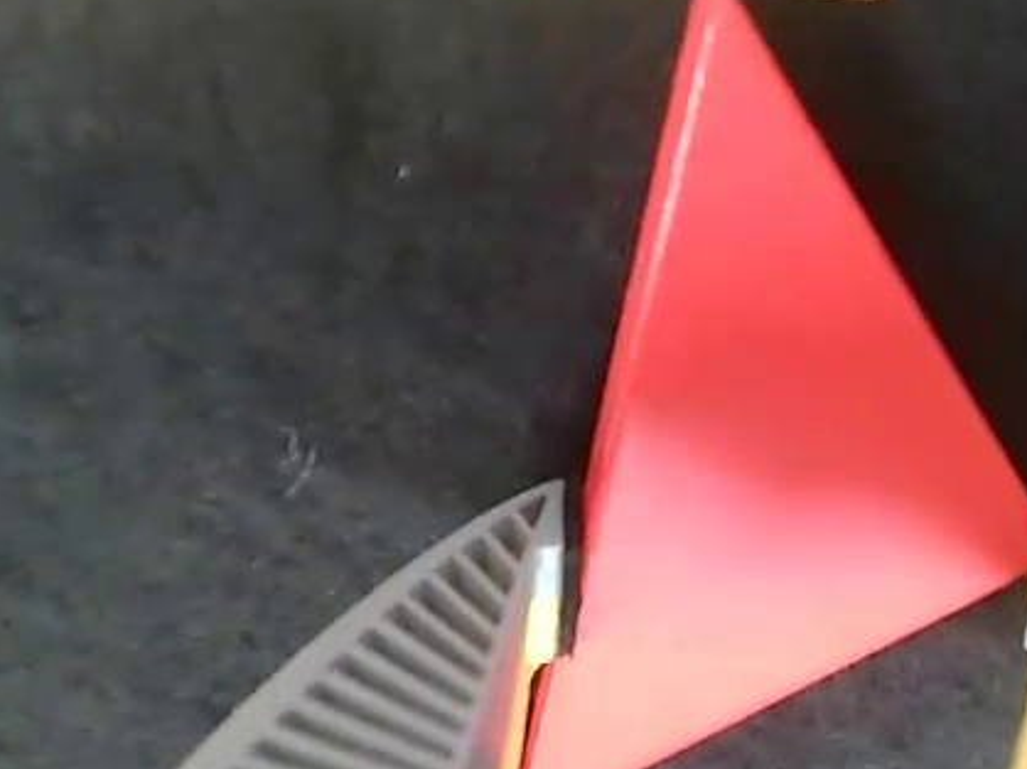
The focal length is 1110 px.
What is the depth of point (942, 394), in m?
0.11
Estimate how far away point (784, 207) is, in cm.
10.5
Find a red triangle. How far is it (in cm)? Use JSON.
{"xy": [804, 492], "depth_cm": 11.7}
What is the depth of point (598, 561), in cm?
12.2
